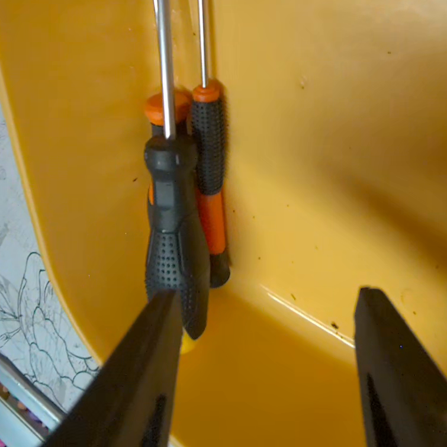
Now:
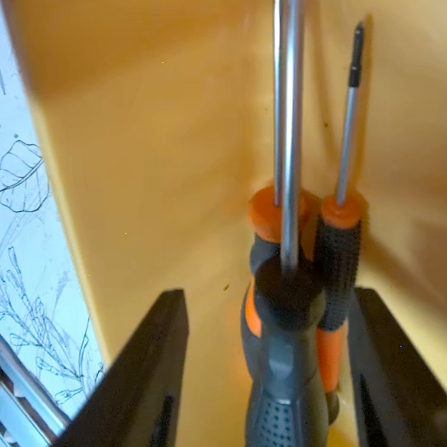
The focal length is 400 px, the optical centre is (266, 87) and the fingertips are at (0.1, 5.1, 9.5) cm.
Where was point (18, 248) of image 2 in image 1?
out of view
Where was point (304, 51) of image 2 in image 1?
out of view
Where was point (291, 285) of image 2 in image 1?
[171, 141]
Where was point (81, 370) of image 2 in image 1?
[20, 310]
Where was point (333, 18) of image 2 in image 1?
out of view
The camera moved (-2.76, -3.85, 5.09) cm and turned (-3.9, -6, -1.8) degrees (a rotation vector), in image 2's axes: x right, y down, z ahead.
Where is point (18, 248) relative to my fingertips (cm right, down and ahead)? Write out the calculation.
In image 1: out of view, so can't triangulate
Depth ≈ 24.0 cm
Right of the camera ≈ -14.9 cm
Down from the camera ≈ 9.0 cm
Offset = (right, down, depth) − fingertips = (-14.9, 9.0, 24.0) − (0.1, 5.1, 9.5) = (-15.0, 3.9, 14.5) cm
If I closed now, would that point be between the fingertips? no
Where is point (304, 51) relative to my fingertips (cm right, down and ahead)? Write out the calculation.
In image 1: out of view, so can't triangulate
Depth ≈ 11.5 cm
Right of the camera = (x − centre x) × depth ÷ focal length = (304 − 266) × 11.5 ÷ 400 = 1.1 cm
Down from the camera = (y − centre y) × depth ÷ focal length = (51 − 87) × 11.5 ÷ 400 = -1.0 cm
Offset = (right, down, depth) − fingertips = (1.1, -1.0, 11.5) − (0.1, 5.1, 9.5) = (1.0, -6.1, 2.0) cm
If I closed now, would that point be between the fingertips? no
